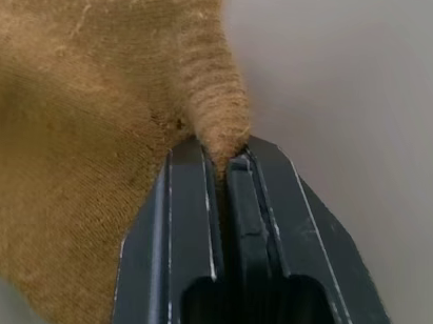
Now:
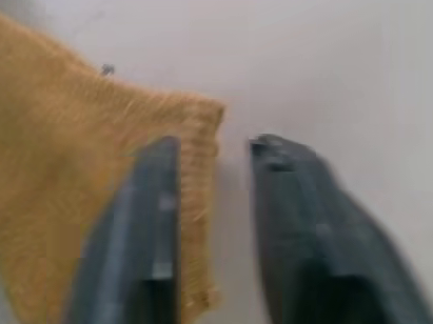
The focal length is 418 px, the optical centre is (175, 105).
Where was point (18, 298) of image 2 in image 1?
moved
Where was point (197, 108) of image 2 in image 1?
moved
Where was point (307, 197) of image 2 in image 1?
on the gripper
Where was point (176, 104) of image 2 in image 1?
moved
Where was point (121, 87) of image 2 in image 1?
moved
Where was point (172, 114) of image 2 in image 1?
moved
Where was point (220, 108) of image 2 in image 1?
moved
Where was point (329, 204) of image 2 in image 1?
on the gripper
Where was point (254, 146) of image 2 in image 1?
on the gripper
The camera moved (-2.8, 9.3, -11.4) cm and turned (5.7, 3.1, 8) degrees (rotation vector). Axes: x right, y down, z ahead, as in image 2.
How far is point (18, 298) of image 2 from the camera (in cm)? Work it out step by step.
Same point in image 1: it moved, so can't triangulate
Depth by eye: about 11.7 cm
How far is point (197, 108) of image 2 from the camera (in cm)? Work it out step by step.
Same point in image 1: it moved, so can't triangulate
Depth by eye: about 12.5 cm
